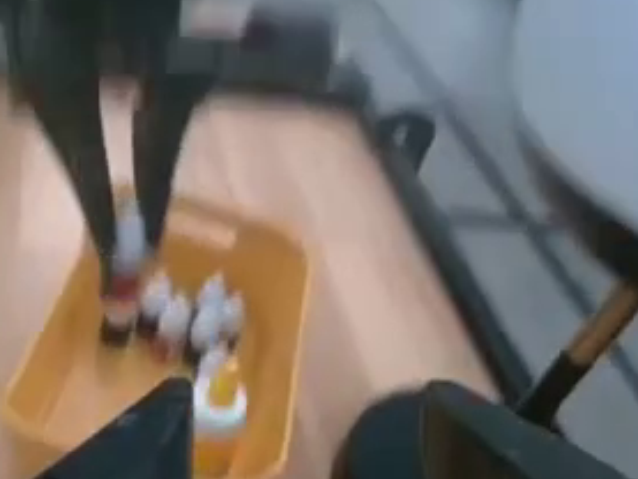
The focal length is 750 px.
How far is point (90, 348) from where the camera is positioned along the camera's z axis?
45.1cm

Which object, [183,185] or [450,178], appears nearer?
[183,185]

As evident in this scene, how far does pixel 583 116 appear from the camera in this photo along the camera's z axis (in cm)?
26.5

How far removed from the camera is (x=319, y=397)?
48.9 centimetres

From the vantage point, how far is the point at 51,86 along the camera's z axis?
27.8 centimetres

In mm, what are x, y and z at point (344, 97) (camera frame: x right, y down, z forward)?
(23, -146, 803)

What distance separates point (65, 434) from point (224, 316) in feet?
0.39

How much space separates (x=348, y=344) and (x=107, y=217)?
0.920 ft

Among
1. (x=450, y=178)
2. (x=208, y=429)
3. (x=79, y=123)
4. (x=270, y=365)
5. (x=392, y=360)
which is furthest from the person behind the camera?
(x=450, y=178)

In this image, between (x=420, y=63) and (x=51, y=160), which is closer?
(x=51, y=160)

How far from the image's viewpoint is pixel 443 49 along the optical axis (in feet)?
11.40

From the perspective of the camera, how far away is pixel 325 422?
0.47 meters

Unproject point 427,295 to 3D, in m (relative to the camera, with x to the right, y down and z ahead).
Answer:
(0.084, 0.046, 0.612)

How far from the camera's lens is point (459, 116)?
9.841ft

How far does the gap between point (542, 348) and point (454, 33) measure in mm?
2058

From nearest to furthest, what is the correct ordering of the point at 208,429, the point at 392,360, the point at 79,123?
the point at 79,123 → the point at 208,429 → the point at 392,360

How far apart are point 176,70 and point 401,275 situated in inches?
14.18

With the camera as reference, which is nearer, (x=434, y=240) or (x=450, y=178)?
(x=434, y=240)

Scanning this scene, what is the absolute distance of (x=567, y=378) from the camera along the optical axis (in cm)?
37.2

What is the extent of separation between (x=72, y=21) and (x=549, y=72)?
0.574 ft

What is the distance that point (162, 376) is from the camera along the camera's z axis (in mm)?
454

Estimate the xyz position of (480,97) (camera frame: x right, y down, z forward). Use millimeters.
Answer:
(641, -568, 3196)

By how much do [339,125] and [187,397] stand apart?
2.306ft
